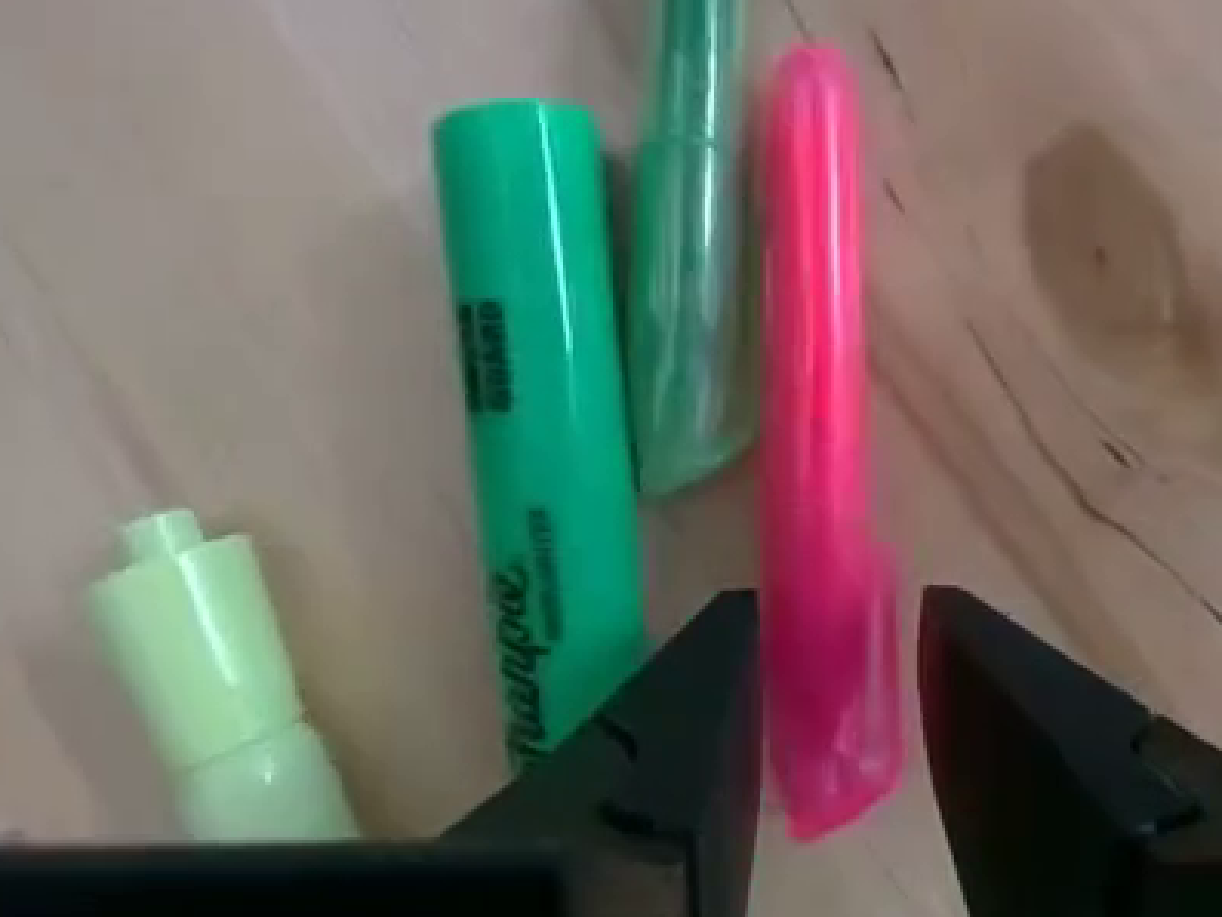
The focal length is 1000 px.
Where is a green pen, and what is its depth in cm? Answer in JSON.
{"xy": [691, 327], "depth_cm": 11.0}
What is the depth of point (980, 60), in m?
0.114
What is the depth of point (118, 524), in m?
0.125
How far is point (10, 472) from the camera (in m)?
0.126
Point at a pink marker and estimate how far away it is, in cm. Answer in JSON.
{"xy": [829, 573], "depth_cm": 10.6}
